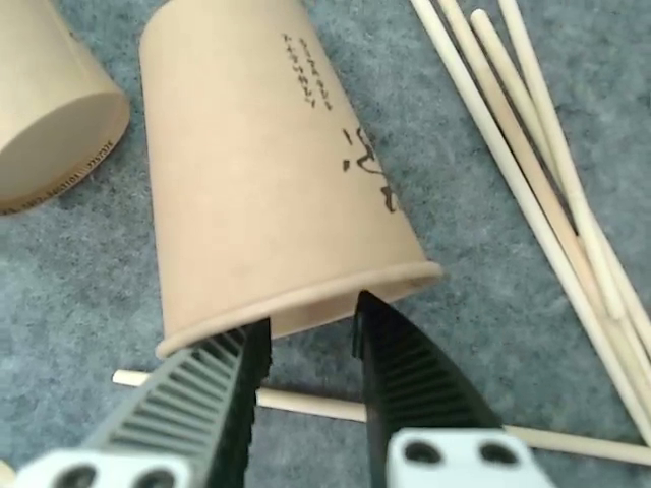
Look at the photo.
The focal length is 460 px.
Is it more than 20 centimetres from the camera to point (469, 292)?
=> No.
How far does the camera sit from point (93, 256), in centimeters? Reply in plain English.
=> The camera sees point (93, 256) at a depth of 16.7 centimetres.
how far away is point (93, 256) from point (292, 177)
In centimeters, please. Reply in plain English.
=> The segment joining point (292, 177) and point (93, 256) has a length of 10.1 centimetres.
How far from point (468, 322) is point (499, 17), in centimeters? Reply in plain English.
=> The estimated distance from point (468, 322) to point (499, 17) is 11.6 centimetres.
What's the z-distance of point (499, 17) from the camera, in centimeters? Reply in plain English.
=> Looking through the camera, point (499, 17) is about 17.5 centimetres away.
